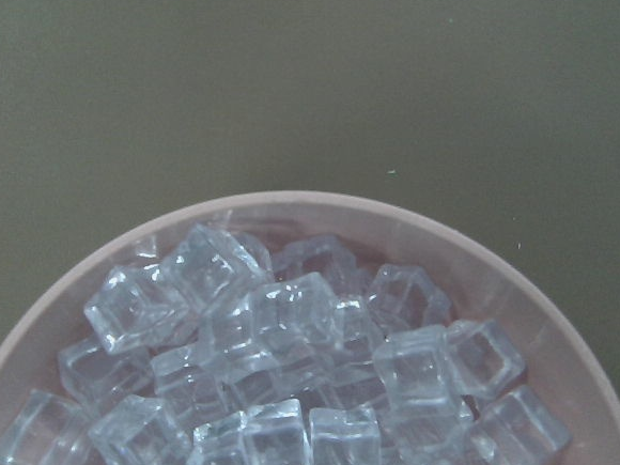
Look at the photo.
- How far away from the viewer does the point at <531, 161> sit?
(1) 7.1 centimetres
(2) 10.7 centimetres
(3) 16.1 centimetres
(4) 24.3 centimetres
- (4) 24.3 centimetres
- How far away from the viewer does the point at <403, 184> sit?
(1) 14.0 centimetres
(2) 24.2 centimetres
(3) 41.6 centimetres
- (2) 24.2 centimetres
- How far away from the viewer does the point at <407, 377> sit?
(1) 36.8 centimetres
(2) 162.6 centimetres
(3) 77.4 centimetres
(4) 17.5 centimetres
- (4) 17.5 centimetres
